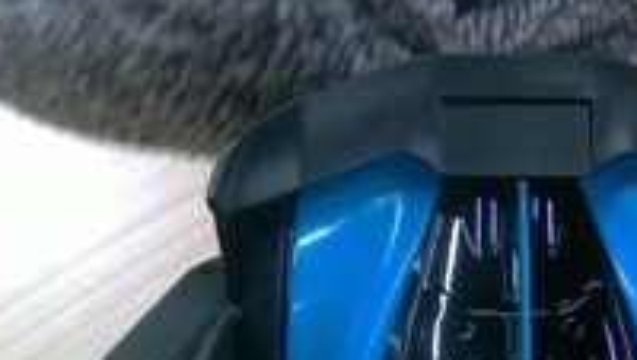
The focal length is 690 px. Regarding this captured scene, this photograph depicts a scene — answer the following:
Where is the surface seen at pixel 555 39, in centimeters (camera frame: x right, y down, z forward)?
(4.1, -2.5, 11.8)

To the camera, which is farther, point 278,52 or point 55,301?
point 55,301

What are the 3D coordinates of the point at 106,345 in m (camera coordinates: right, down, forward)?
(-0.065, 0.052, 0.225)

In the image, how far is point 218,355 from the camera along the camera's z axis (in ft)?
0.234

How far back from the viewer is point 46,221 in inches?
10.43

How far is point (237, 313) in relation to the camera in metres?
0.077

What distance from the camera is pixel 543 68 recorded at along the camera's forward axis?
0.074m

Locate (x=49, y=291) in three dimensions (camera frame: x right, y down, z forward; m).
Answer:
(-0.087, 0.037, 0.242)

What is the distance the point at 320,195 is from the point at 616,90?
0.035m

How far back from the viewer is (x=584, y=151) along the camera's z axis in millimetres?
72

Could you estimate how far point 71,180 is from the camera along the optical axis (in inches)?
11.05

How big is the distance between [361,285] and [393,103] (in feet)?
0.066

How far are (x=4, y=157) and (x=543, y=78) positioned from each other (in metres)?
0.258

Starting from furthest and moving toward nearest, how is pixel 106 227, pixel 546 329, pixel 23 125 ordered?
1. pixel 23 125
2. pixel 106 227
3. pixel 546 329

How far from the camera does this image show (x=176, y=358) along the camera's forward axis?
0.217 ft

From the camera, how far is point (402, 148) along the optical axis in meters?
0.076

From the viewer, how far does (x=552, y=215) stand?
70mm

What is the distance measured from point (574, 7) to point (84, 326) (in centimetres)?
18.1

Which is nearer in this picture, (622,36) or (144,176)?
(622,36)

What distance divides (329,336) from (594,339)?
0.027m

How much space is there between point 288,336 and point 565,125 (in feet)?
0.122

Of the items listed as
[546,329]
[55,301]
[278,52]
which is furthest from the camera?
[55,301]

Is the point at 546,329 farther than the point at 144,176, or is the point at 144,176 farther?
the point at 144,176
